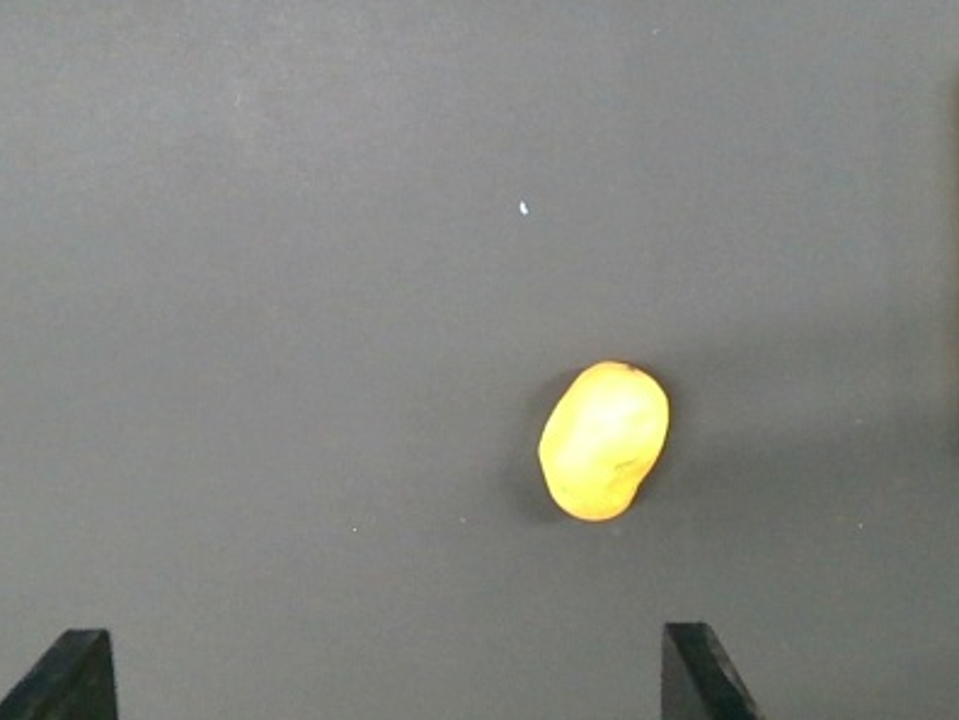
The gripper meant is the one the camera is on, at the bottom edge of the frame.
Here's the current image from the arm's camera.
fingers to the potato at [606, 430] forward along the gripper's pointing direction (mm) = 342
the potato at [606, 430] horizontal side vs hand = right
